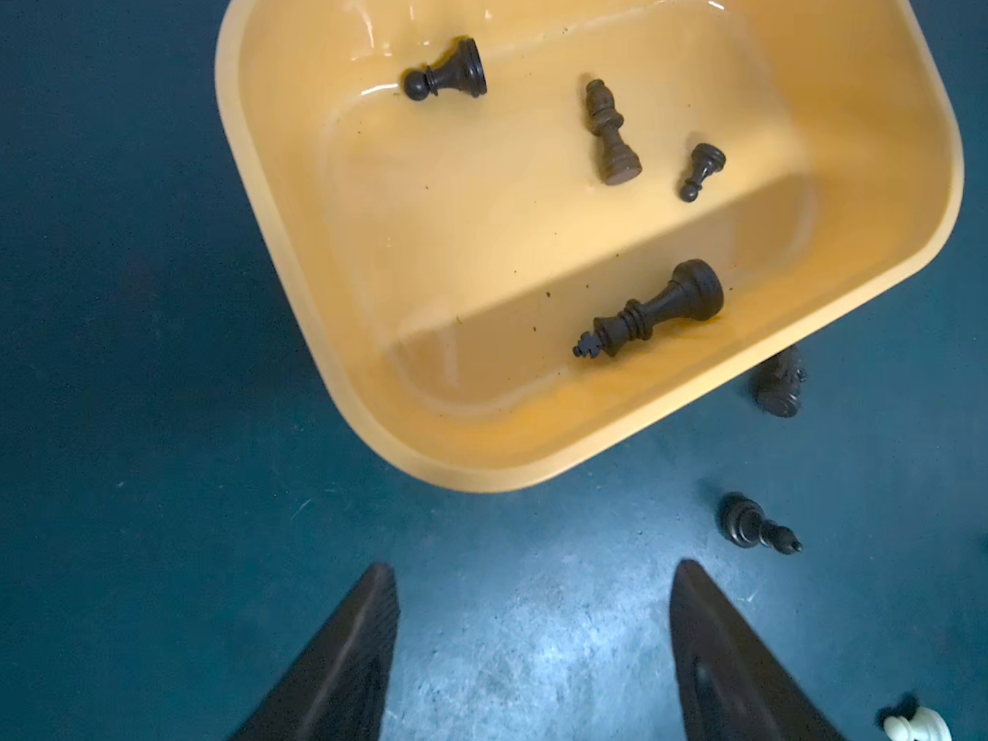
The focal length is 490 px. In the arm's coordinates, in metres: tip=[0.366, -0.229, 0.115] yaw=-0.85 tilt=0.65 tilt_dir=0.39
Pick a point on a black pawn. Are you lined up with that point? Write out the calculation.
Black pawn: pixel (709, 160)
Spot straight below the gripper: (470, 499)
Error right in the image ≈ 0.103 m
Error up in the image ≈ 0.134 m
Image right, in the arm's axes = (cos(yaw), sin(yaw)) = (cos(-0.85), sin(-0.85)) = (0.660, -0.751)
Image up, in the arm's axes = (-sin(yaw), cos(yaw)) = (0.751, 0.660)
Move = error right * image right + error up * image up = 0.103 * (0.660, -0.751) + 0.134 * (0.751, 0.660) = (0.169, 0.011) m
New position = tip + move = (0.366, -0.229) + (0.169, 0.011) = (0.535, -0.218) m
Length of the move = sqrt(0.169^2 + 0.011^2) = 0.169 m
Lined up (within 0.02 m)? 0.169 >= 0.02, so no
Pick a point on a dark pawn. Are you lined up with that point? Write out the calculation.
Dark pawn: pixel (457, 74)
Spot straight below the gripper: (470, 499)
Error right in the image ≈ -0.009 m
Error up in the image ≈ 0.157 m
Image right, in the arm's axes = (cos(yaw), sin(yaw)) = (cos(-0.85), sin(-0.85)) = (0.660, -0.751)
Image up, in the arm's axes = (-sin(yaw), cos(yaw)) = (0.751, 0.660)
Move = error right * image right + error up * image up = -0.009 * (0.660, -0.751) + 0.157 * (0.751, 0.660) = (0.112, 0.110) m
New position = tip + move = (0.366, -0.229) + (0.112, 0.110) = (0.478, -0.119) m
Length of the move = sqrt(0.112^2 + 0.110^2) = 0.157 m
Lined up (within 0.02 m)? 0.157 >= 0.02, so no
